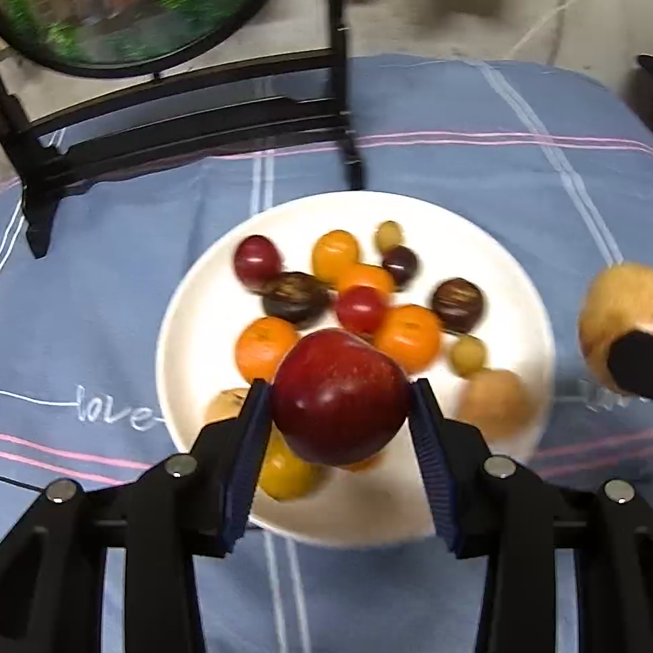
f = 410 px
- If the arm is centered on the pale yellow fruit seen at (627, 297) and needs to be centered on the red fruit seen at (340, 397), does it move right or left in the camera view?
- Left
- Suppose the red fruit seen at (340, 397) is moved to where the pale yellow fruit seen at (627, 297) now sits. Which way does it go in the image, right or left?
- Right
